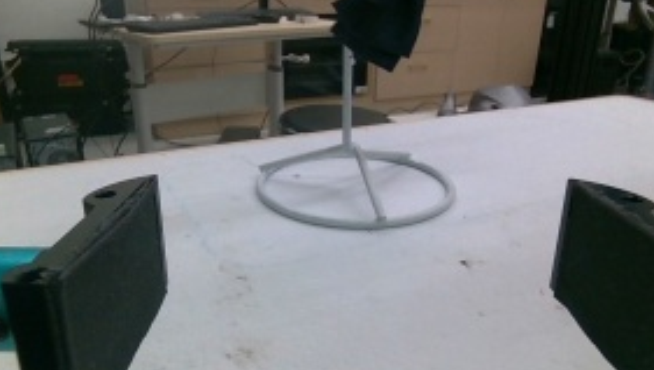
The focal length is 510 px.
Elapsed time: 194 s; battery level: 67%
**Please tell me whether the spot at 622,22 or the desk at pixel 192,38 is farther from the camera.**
The spot at 622,22

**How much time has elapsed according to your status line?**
The elapsed time is 194 s.

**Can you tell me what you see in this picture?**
A light grey stand with a round base and dark cloth hanging from it sits on a white tabletop between two black gripper fingers, with a room of furniture and equipment behind.

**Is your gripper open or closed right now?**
Your gripper is open.

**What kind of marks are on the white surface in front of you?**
Small dark smudges and specks

